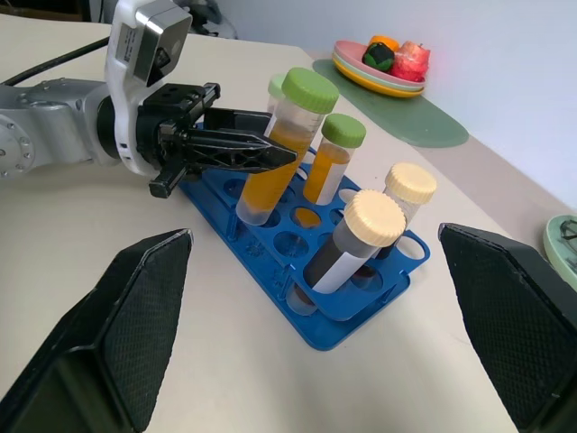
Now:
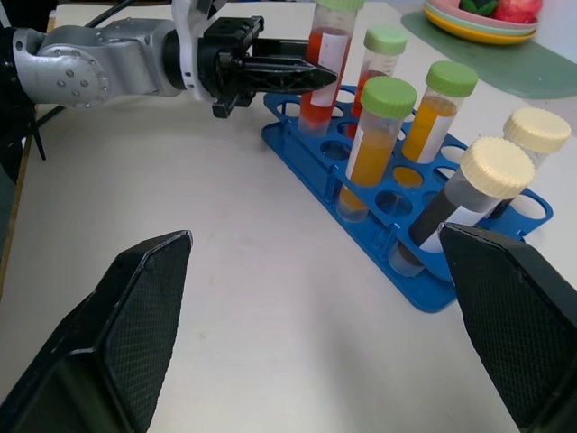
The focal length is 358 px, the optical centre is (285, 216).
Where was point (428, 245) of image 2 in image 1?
[320, 286]
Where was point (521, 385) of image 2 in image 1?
on the gripper
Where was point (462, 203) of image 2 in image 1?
[347, 249]
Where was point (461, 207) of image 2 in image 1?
[346, 252]
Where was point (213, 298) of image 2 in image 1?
hidden
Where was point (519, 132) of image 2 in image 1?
[396, 184]
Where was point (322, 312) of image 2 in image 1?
[217, 356]
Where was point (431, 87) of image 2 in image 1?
[326, 137]
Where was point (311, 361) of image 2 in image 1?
[202, 410]
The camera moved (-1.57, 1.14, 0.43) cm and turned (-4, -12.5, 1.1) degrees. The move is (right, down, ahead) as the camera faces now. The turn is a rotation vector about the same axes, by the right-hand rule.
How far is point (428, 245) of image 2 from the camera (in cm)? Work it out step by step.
In image 1: (320, 286)
Lens distortion: small
Corrected for the turn = (320, 286) rotated by (4, 12.5, -1.1) degrees = (402, 261)
Shift in x = 402 - 428 = -26 px
Pixels from centre = 402 - 285 = 117 px
Depth = (focal length · move right - pixels from centre · move ahead) / shift = (358 · (-1.57) - 117 · 0.43) / (-26) = (-562.06 - 50.31) / (-26) = -612.37 / (-26) = 23.6 cm
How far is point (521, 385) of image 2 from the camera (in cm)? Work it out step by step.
In image 1: it moves with the camera, so can't triangulate
Depth ≈ 6.8 cm
